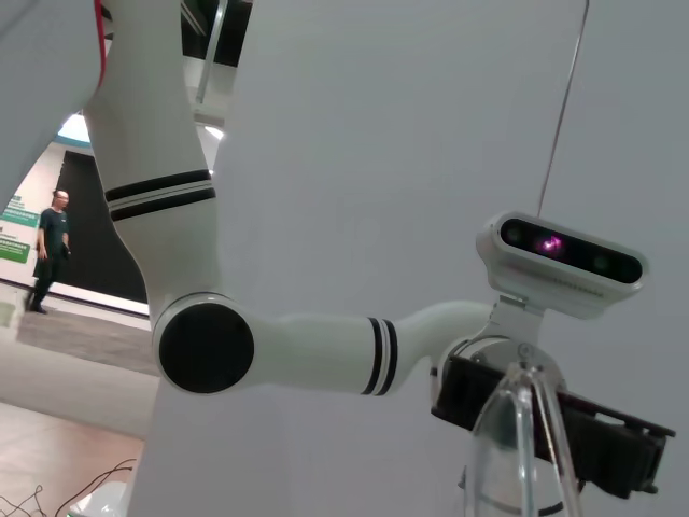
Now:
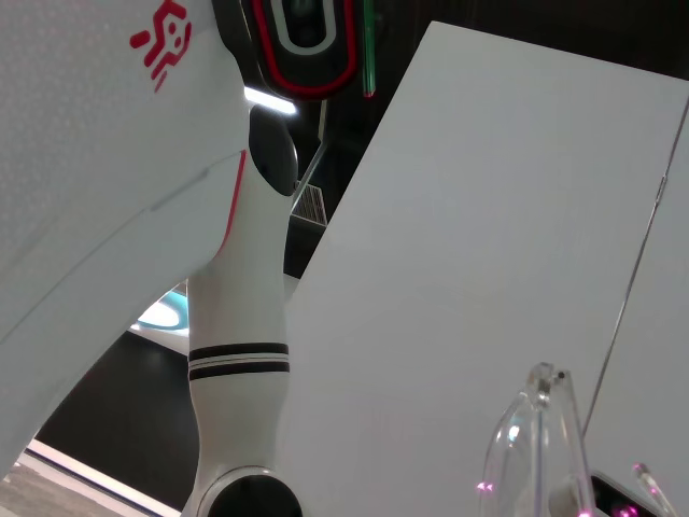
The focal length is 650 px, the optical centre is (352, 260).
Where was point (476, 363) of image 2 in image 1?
[431, 137]
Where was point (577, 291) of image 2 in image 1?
[529, 38]
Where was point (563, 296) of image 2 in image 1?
[515, 47]
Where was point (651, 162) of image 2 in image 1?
out of view
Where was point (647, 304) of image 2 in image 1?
[603, 39]
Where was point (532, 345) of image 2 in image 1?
[486, 107]
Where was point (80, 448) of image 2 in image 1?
[83, 277]
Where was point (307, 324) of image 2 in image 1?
[252, 128]
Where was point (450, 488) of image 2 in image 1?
[421, 262]
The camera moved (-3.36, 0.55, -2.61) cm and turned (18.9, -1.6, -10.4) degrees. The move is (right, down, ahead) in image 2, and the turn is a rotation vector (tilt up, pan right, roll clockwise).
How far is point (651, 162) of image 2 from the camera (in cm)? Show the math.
In image 1: out of view, so can't triangulate
Depth ≈ 84.5 cm
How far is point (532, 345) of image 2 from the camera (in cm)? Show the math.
In image 1: (486, 107)
Lens distortion: small
Corrected for the turn = (486, 107) rotated by (-18.9, 1.6, 10.4) degrees = (509, 351)
Shift in x = 509 - 532 = -23 px
Pixels from centre = 509 - 352 = 157 px
Depth = (focal length · move right - pixels from centre · move ahead) / shift = (650 · (-3.36) - 157 · (-2.61)) / (-23) = (-2184 - (-409.77)) / (-23) = -1774.23 / (-23) = 77.1 cm
